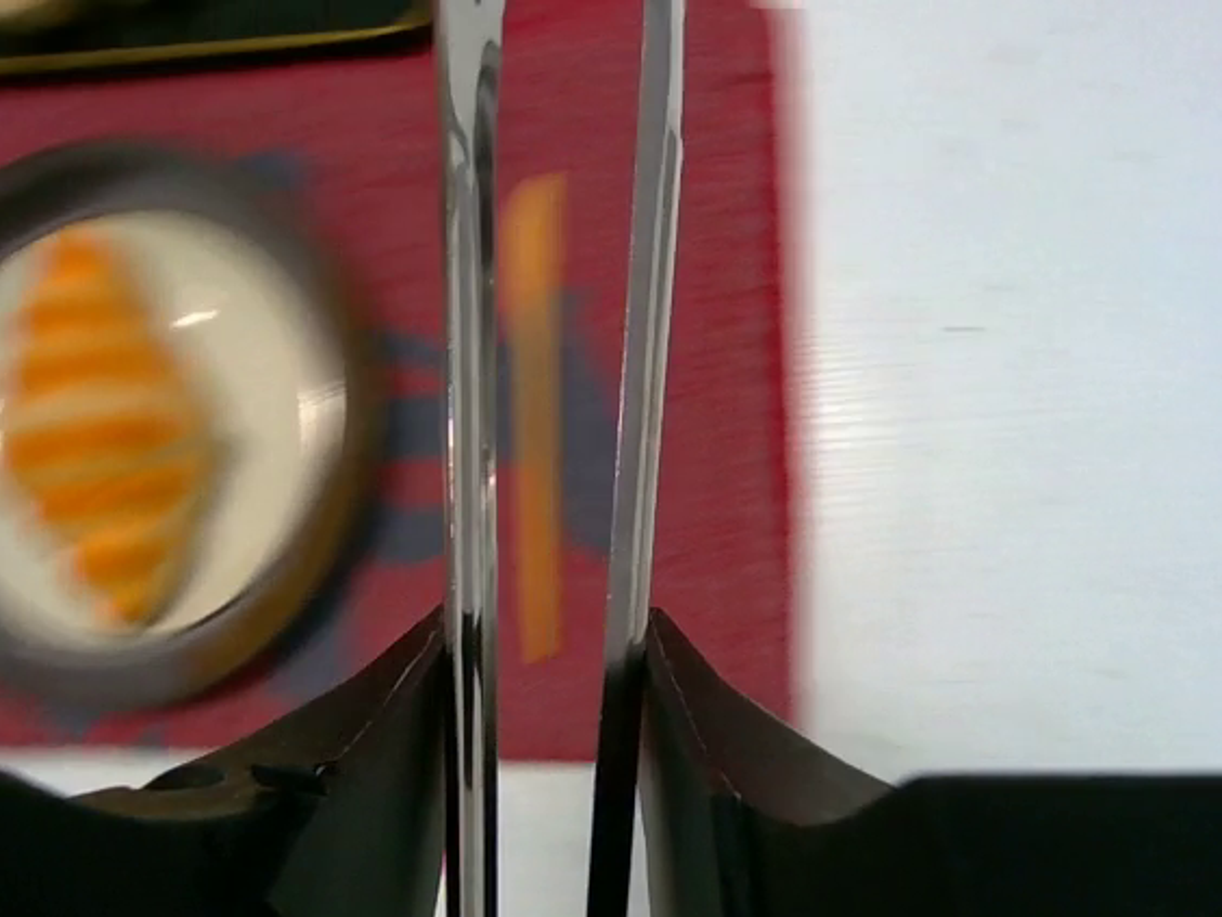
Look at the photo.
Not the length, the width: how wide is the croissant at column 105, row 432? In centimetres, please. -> 7
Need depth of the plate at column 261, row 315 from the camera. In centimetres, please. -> 33
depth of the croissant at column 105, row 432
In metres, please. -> 0.30
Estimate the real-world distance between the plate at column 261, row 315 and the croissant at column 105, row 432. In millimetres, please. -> 75
